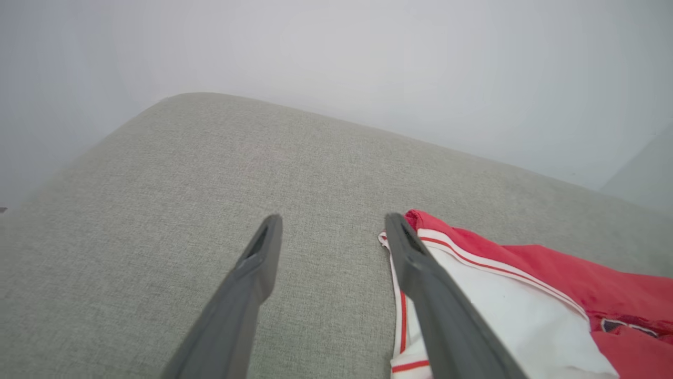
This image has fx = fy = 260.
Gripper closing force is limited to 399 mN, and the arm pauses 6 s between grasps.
Question: what is distance of the point near [526, 295] to the camera
Answer: 22 cm

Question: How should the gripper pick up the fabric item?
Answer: Pinch a raised fold gently

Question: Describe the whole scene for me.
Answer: Two dark gripper fingers reach over a grey, fabric-like surface with a plain pale wall behind it. On the right lies a crumpled red and white piece of fabric with red stripes along its white edges.

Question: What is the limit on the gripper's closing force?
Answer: 399 mN

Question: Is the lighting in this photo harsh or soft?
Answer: Soft and even

